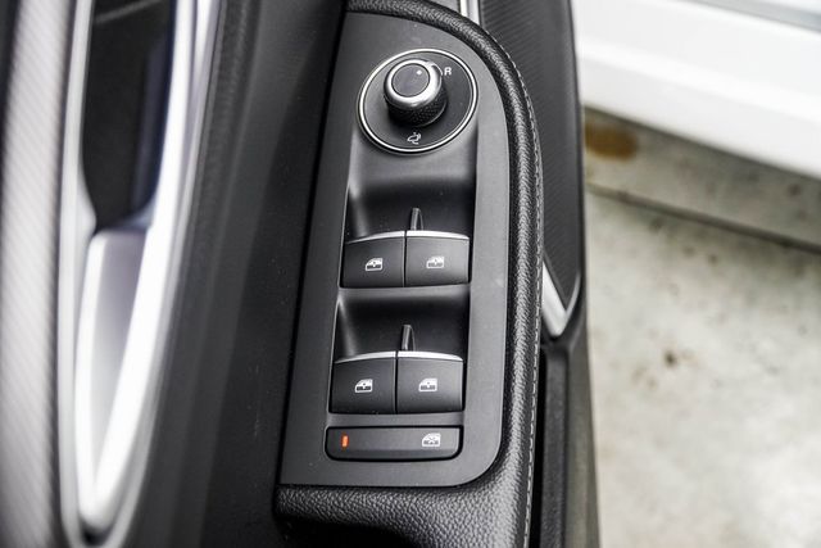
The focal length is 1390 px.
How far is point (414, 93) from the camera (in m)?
0.501
